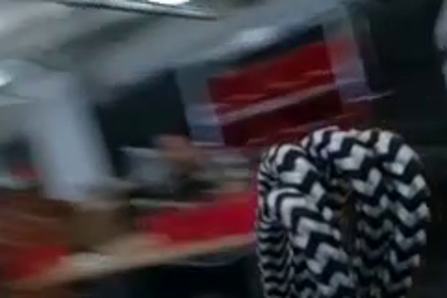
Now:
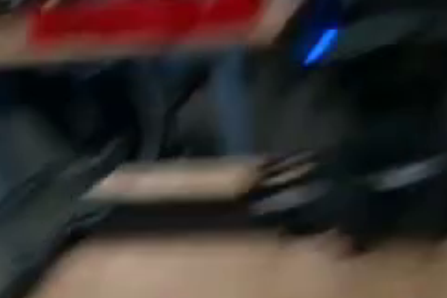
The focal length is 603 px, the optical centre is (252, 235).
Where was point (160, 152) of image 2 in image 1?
out of view
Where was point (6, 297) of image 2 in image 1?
out of view
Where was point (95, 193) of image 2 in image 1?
out of view
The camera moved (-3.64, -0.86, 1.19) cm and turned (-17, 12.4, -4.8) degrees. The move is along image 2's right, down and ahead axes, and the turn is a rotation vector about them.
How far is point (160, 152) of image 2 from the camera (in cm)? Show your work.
In image 1: out of view, so can't triangulate
Estimated depth ≈ 291.7 cm
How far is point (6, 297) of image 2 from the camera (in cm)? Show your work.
In image 1: out of view, so can't triangulate
Estimated depth ≈ 56.9 cm
